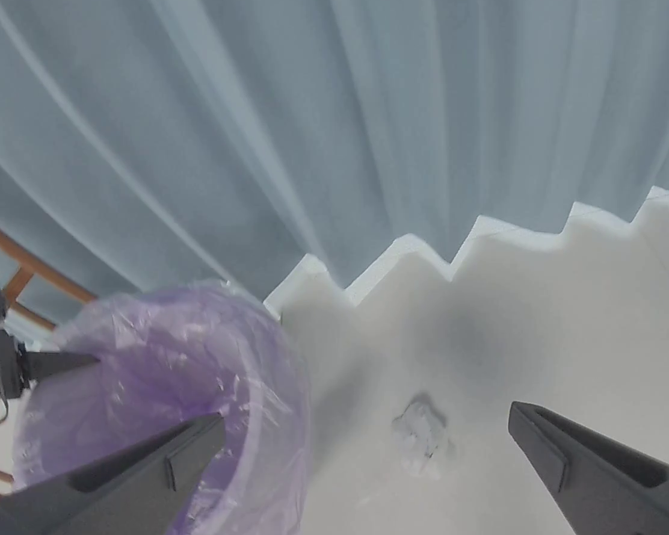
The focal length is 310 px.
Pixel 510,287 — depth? 51.5 cm.
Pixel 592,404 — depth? 35.7 cm.
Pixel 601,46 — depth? 22.5 cm.
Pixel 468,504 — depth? 35.6 cm.
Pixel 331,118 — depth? 39.0 cm.
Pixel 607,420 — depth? 33.2 cm.
